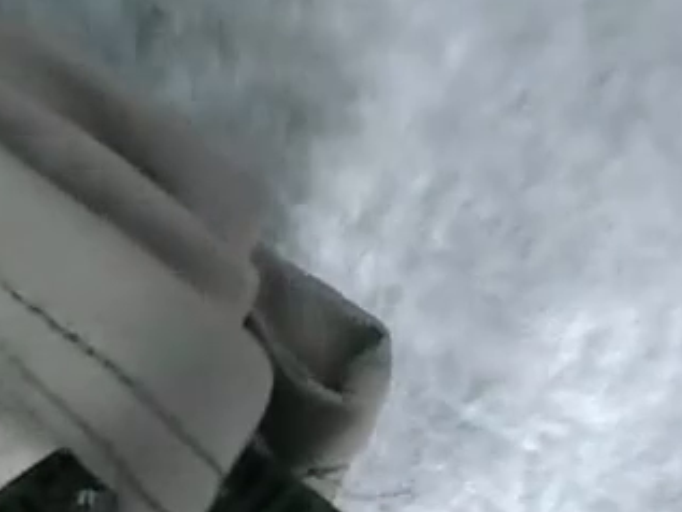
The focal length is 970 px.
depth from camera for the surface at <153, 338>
Around 12.3 cm

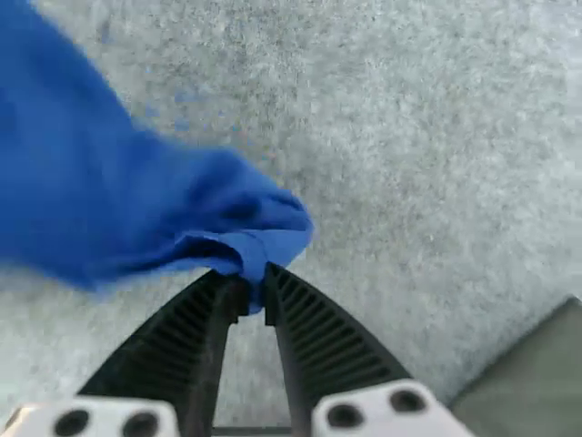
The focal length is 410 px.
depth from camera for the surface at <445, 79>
Around 22.1 cm

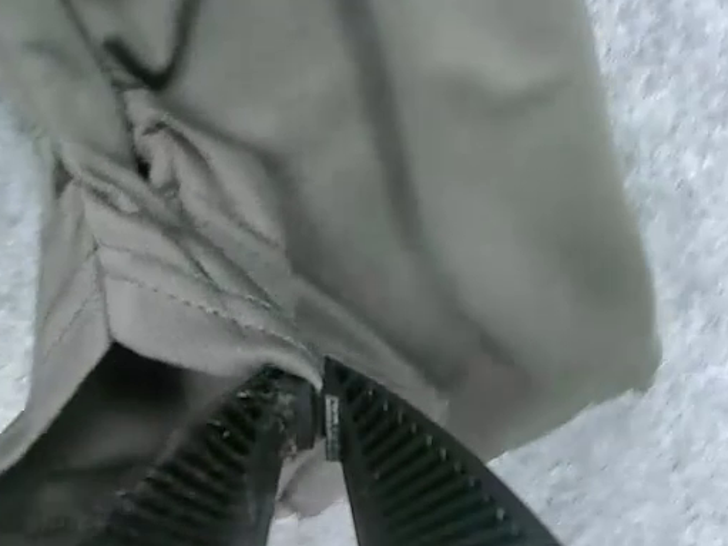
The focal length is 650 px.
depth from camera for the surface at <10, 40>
Around 14.2 cm

